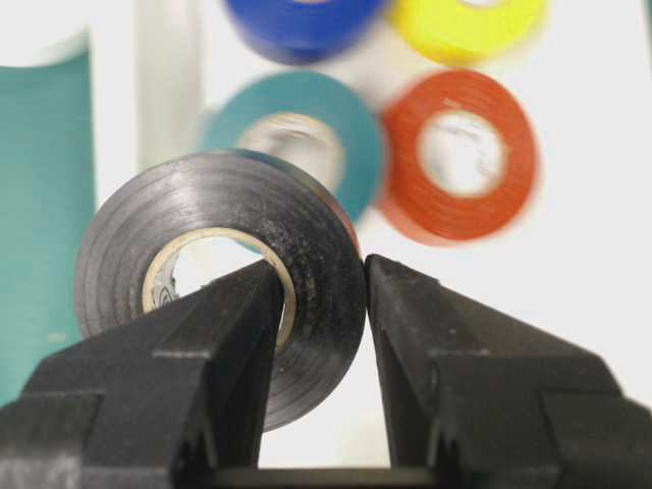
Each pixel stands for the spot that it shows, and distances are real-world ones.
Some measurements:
Query: How far off is the point at (649, 274) from the point at (168, 374)? No need to be exact.
Result: 27 cm
Query: Which is farther away in this picture, the point at (515, 444) or the point at (447, 137)?
Result: the point at (447, 137)
Query: Which is further off, the point at (510, 435) or the point at (649, 274)?
Result: the point at (649, 274)
Query: Tell me the distance from the viewpoint to the point at (302, 309). No need to be exact.
Result: 15 cm
